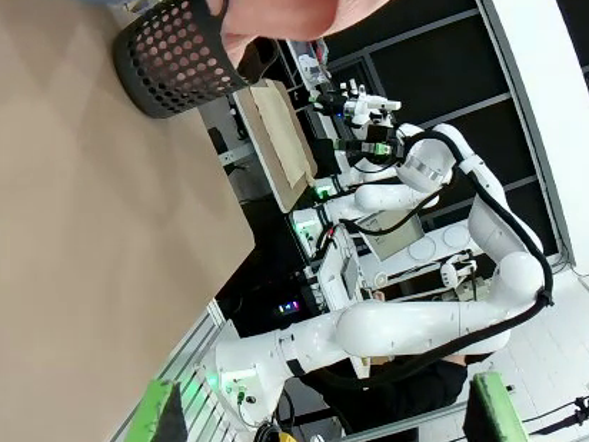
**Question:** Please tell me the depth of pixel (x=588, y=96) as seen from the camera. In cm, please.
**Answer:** about 410cm

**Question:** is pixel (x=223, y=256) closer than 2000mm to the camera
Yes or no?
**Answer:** yes

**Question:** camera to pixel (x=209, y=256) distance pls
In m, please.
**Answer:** about 0.96m

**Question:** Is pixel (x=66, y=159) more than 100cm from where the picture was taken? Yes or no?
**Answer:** no

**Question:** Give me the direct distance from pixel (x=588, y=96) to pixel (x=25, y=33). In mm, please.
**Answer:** about 4700mm

